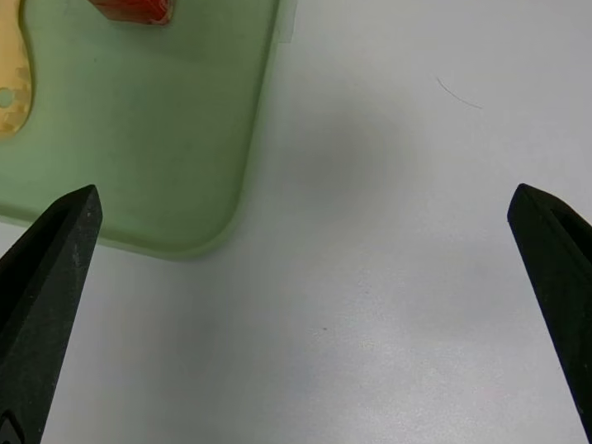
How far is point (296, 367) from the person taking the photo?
0.828 feet

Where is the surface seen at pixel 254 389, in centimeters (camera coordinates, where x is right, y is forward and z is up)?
(-2.0, 25.3, -8.0)

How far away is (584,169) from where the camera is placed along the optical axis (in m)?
0.25

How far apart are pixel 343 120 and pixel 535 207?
0.15m

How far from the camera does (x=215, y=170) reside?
253 millimetres

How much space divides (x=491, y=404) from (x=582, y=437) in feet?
0.14

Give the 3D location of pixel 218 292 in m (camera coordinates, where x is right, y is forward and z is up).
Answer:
(-0.037, 0.254, -0.034)

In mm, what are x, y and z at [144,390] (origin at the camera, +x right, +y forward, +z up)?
(-74, 256, -82)

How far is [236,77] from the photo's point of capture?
0.826 feet

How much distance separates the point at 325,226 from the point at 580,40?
139 millimetres

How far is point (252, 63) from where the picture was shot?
0.825 feet

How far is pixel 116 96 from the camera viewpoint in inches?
10.01

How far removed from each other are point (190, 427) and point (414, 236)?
0.14 metres

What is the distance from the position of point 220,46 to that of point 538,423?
22.6 centimetres

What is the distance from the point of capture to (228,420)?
254 millimetres

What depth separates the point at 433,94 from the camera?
249 mm

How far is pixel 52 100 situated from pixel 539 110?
9.00 inches

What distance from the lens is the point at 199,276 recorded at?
254mm
